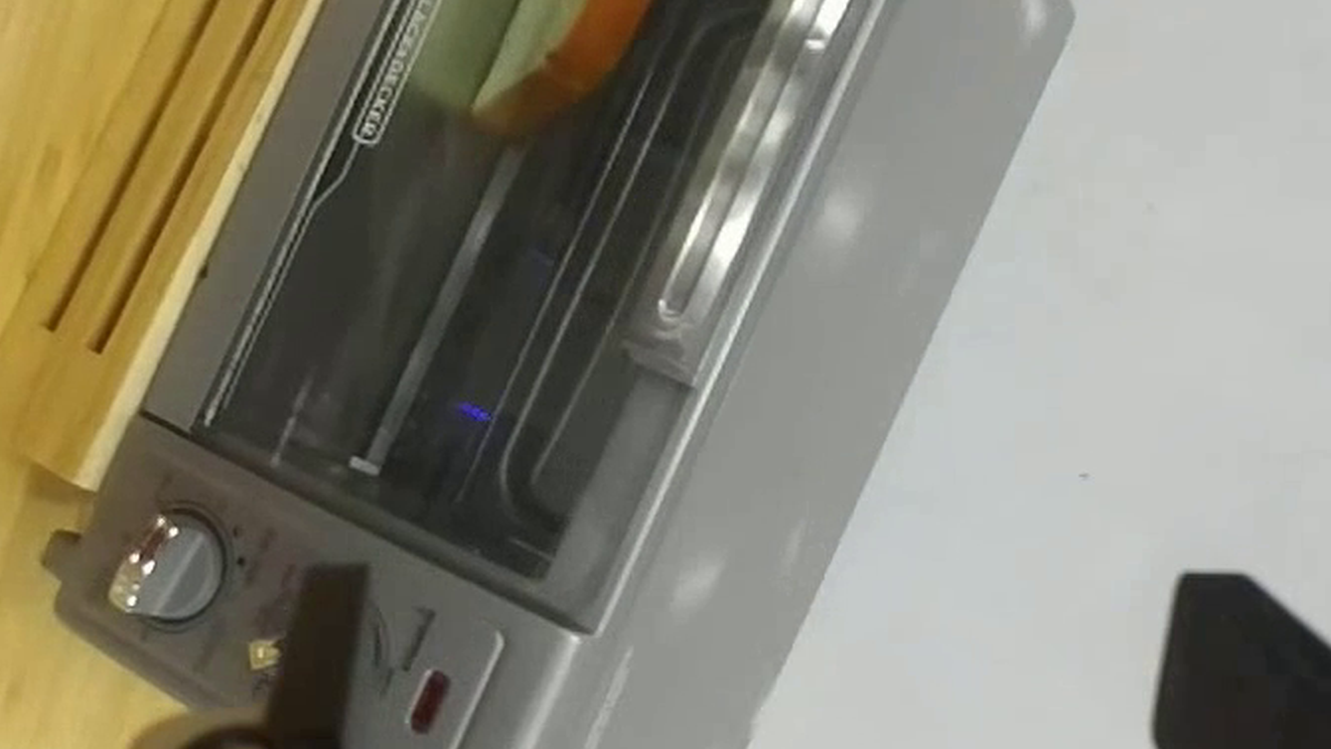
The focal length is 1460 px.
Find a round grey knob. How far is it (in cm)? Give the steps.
Pixel: (165, 583)
Edges: (149, 618), (199, 517)
Size in the image = sqrt((199 - 149)**2 + (618 - 517)**2) = 113 px
Real size ~ 3.9 cm
Depth = focal length * real size / size in the image = 1460 * 3.9 / 113 = 50.4 cm
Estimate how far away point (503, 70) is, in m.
0.538
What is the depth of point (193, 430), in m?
0.488
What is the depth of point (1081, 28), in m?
0.813
